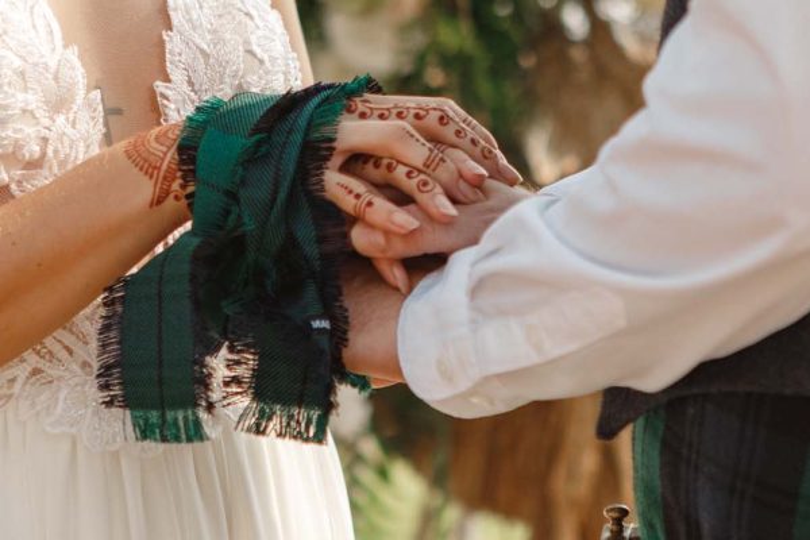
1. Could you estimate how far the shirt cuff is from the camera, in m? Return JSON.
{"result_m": 1.43}
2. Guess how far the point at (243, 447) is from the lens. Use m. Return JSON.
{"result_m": 1.79}
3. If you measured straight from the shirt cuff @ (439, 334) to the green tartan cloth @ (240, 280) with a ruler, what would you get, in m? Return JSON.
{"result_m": 0.20}
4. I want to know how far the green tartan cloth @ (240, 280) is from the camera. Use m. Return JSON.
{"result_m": 1.56}
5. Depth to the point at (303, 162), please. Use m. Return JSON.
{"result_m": 1.56}
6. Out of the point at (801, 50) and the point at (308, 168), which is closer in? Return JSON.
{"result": "point at (801, 50)"}
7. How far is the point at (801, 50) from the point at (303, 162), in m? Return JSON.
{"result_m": 0.43}
